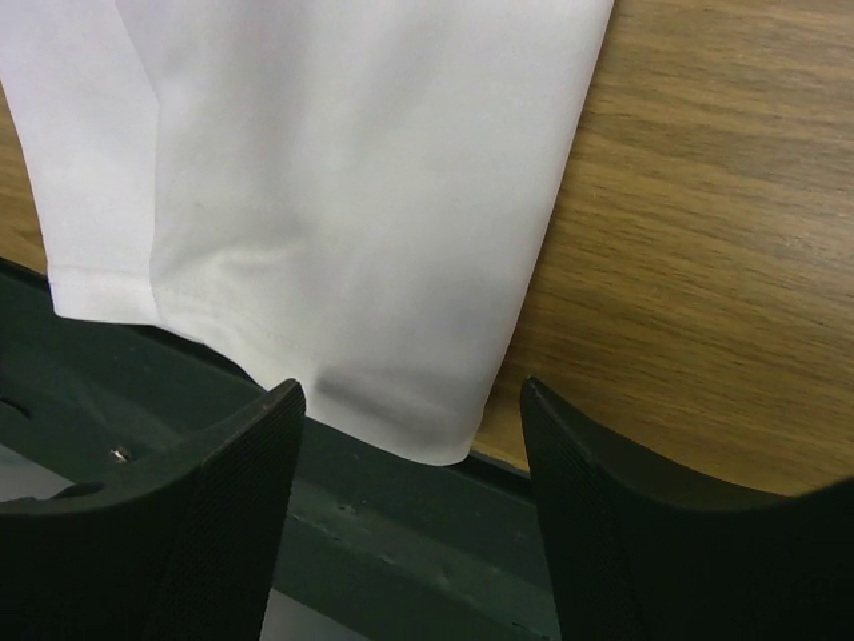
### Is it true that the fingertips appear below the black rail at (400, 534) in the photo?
No.

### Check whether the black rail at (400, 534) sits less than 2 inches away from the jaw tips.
No.

